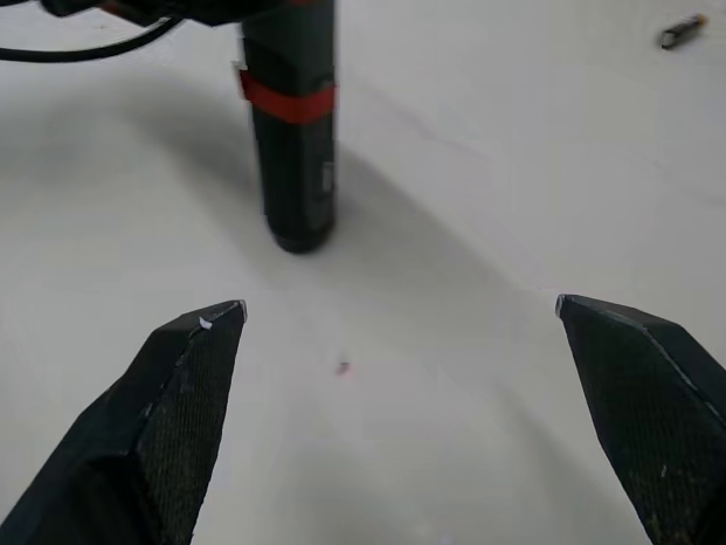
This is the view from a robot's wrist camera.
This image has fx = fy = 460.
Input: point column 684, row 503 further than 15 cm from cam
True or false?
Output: false
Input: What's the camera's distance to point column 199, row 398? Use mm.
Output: 75 mm
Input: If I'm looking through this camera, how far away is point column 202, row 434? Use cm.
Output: 7.7 cm
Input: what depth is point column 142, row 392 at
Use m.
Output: 0.063 m
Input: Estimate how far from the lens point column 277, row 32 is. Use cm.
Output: 14.7 cm
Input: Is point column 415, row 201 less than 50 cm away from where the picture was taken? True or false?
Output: true
